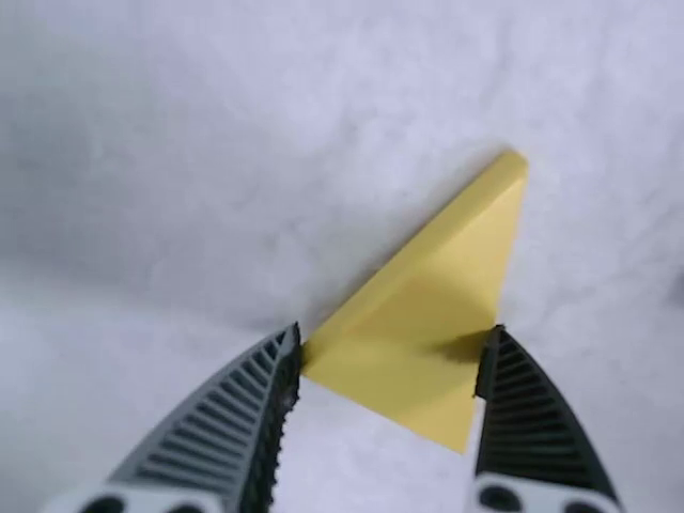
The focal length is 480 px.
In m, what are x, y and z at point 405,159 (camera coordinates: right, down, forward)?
(0.012, -0.019, 0.093)

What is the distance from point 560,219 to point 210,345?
0.09 m

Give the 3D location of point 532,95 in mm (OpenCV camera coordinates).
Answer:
(34, -29, 86)

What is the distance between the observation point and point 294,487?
0.17 meters

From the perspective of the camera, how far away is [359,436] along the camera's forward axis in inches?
5.91

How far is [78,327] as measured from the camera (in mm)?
120

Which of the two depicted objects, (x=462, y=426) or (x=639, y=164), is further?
(x=462, y=426)

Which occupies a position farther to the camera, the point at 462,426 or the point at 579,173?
the point at 462,426

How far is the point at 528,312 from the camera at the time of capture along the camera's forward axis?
119mm

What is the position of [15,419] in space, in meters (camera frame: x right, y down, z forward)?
(-0.097, 0.048, 0.144)

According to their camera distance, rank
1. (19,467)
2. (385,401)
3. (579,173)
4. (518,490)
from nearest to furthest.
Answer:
(518,490), (579,173), (385,401), (19,467)

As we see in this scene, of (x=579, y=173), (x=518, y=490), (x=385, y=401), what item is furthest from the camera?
(x=385, y=401)

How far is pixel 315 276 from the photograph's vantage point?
11.1cm

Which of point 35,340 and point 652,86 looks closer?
point 652,86

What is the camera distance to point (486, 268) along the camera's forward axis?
0.10 metres

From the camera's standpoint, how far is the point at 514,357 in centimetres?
10.5

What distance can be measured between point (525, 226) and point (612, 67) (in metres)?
0.03

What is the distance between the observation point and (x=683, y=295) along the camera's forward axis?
4.58 inches

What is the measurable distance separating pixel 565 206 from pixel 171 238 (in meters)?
0.08

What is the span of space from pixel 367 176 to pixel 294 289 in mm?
34

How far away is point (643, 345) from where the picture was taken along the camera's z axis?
0.416ft

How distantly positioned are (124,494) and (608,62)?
0.347 ft

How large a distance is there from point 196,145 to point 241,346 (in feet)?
0.18
